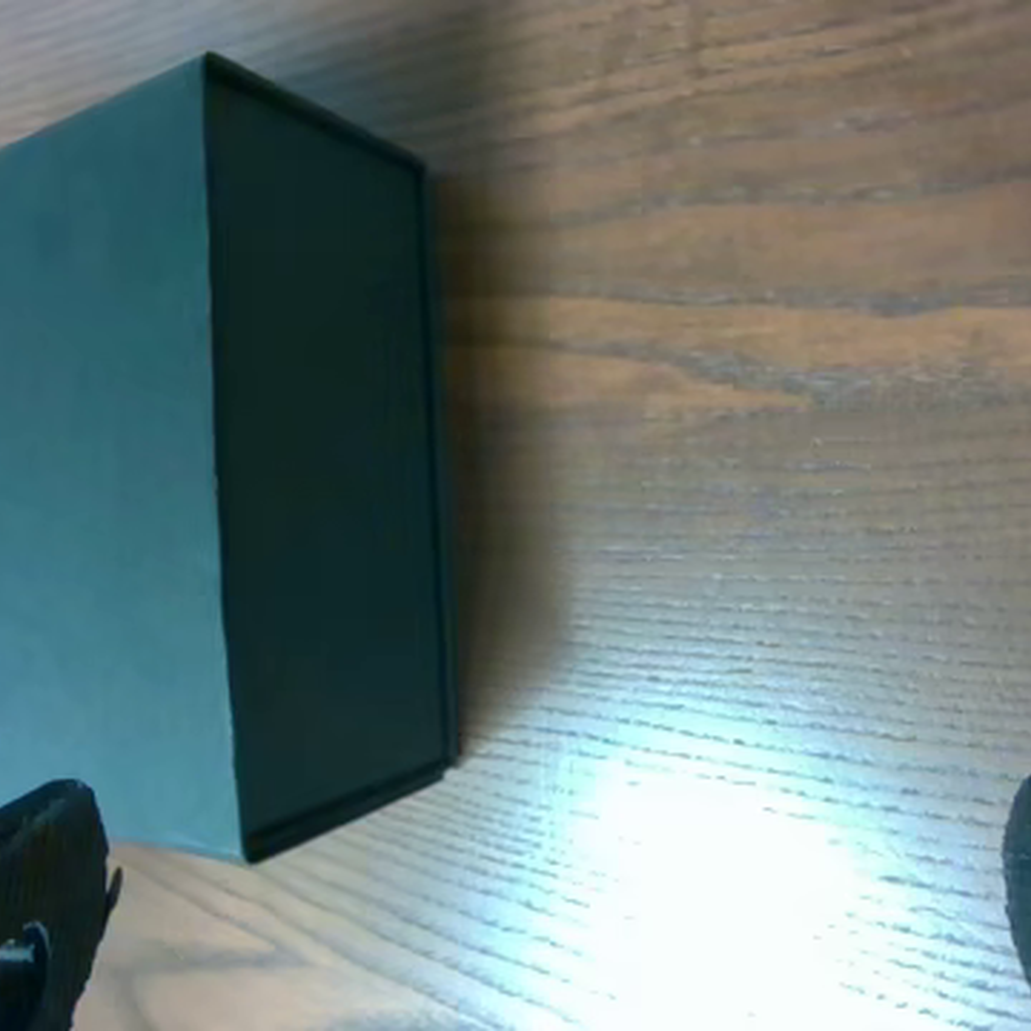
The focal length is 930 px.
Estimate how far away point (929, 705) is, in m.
0.207
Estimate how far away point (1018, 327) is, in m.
0.197
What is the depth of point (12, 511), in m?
0.240
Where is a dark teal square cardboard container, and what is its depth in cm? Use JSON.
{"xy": [121, 491], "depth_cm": 21.9}
